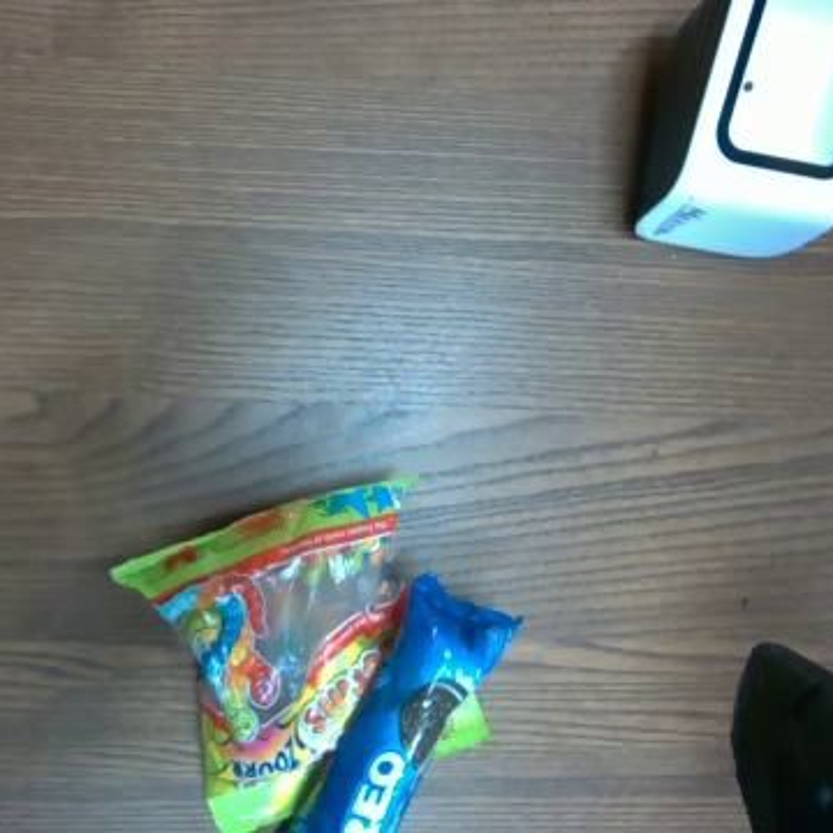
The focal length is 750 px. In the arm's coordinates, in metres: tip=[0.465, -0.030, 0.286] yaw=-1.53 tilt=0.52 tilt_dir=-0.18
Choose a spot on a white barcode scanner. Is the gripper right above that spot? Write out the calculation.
White barcode scanner: pixel (785, 68)
Spot straight below the gripper: (258, 518)
Gap right in the picture ≈ 0.234 m
Gap up in the picture ≈ 0.208 m
Picture right, in the arm's axes = (cos(yaw), sin(yaw)) = (cos(-1.53), sin(-1.53)) = (0.041, -0.999)
Picture up, in the arm's axes = (-sin(yaw), cos(yaw)) = (0.999, 0.041)
Move = gap right × picture right + gap up × picture up = 0.234 × (0.041, -0.999) + 0.208 × (0.999, 0.041) = (0.217, -0.225) m
Target = tip + move = (0.465, -0.030) + (0.217, -0.225) = (0.682, -0.255) m
Length of the move = √(0.217² + (-0.225)²) = 0.313 m
Lined up (within 0.02 m)? 0.313 ≥ 0.02, so no
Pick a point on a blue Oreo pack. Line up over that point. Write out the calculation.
Blue Oreo pack: pixel (456, 635)
Spot straight below the gripper: (258, 518)
Gap right in the picture ≈ 0.090 m
Gap up in the picture ≈ -0.052 m
Picture right, in the arm's axes = (cos(yaw), sin(yaw)) = (cos(-1.53), sin(-1.53)) = (0.041, -0.999)
Picture up, in the arm's axes = (-sin(yaw), cos(yaw)) = (0.999, 0.041)
Move = gap right × picture right + gap up × picture up = 0.090 × (0.041, -0.999) + (-0.052) × (0.999, 0.041) = (-0.048, -0.092) m
Target = tip + move = (0.465, -0.030) + (-0.048, -0.092) = (0.417, -0.122) m
Length of the move = √((-0.048)² + (-0.092)²) = 0.104 m
Lined up already (within 0.02 m)? 0.104 ≥ 0.02, so no
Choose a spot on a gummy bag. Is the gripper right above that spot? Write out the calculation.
Gummy bag: pixel (276, 591)
Spot straight below the gripper: (258, 518)
Gap right in the picture ≈ 0.008 m
Gap up in the picture ≈ -0.030 m
Picture right, in the arm's axes = (cos(yaw), sin(yaw)) = (cos(-1.53), sin(-1.53)) = (0.041, -0.999)
Picture up, in the arm's axes = (-sin(yaw), cos(yaw)) = (0.999, 0.041)
Move = gap right × picture right + gap up × picture up = 0.008 × (0.041, -0.999) + (-0.030) × (0.999, 0.041) = (-0.030, -0.009) m
Target = tip + move = (0.465, -0.030) + (-0.030, -0.009) = (0.435, -0.039) m
Length of the move = √((-0.030)² + (-0.009)²) = 0.031 m
Lined up (within 0.02 m)? 0.031 ≥ 0.02, so no
